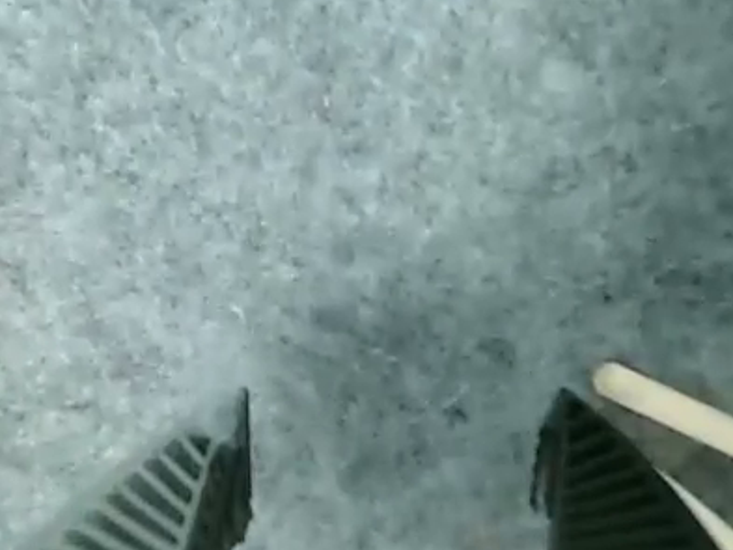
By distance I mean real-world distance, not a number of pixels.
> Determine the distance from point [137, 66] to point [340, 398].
approximately 2.4 inches
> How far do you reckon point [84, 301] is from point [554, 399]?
approximately 2.9 inches
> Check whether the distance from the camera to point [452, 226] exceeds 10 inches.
no
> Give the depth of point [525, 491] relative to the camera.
approximately 5.6 inches
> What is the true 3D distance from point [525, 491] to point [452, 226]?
approximately 1.8 inches
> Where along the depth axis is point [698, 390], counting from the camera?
approximately 5.5 inches
